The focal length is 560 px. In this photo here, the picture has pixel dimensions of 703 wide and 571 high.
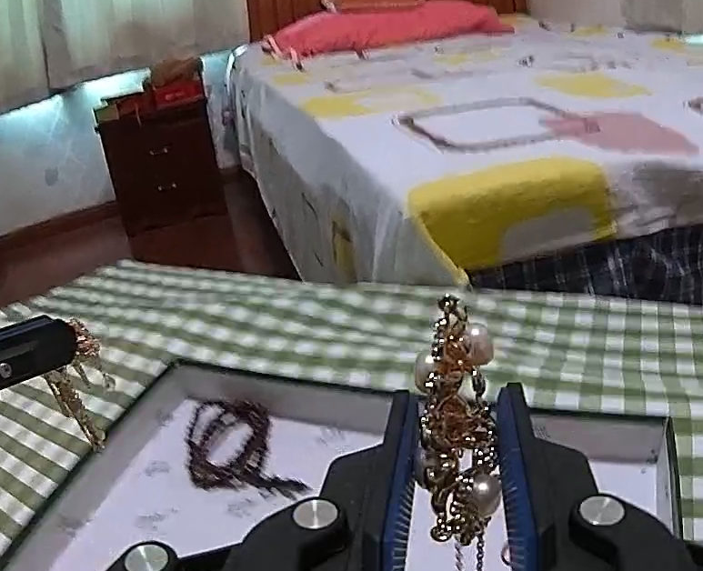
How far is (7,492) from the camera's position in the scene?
0.335 m

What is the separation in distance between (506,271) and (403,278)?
105 mm

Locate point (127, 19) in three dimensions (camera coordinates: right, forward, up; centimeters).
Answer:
(-101.5, 208.1, 111.5)

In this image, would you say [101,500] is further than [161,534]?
Yes

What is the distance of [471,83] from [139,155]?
4.991 ft

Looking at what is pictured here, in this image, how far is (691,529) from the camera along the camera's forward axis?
231mm

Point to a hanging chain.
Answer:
(460, 428)

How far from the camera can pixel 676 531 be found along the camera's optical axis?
0.659ft

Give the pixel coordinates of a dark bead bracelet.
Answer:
(233,451)

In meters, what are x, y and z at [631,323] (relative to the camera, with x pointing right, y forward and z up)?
(0.234, 0.427, -0.033)

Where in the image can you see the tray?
[128, 401]

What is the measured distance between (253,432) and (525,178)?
35.3 centimetres

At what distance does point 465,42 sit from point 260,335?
5.496ft

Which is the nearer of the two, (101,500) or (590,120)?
(101,500)

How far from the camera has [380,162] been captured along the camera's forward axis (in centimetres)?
60.6

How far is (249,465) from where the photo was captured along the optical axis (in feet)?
1.098

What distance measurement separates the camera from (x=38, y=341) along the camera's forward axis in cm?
19.4

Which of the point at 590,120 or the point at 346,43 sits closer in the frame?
the point at 590,120

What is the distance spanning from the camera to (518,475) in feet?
0.285

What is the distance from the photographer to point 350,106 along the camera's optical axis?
886mm
